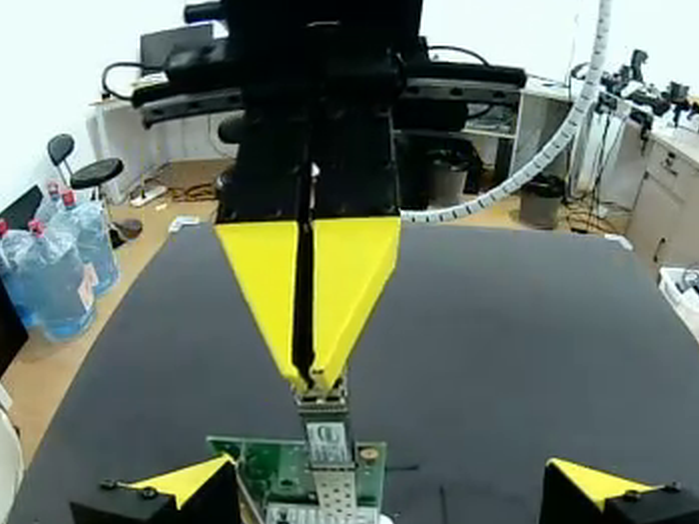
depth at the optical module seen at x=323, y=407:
11.2 centimetres
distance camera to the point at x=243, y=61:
12.7 centimetres
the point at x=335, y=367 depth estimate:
9.8 centimetres
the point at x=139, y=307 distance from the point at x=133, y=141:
280.1 centimetres
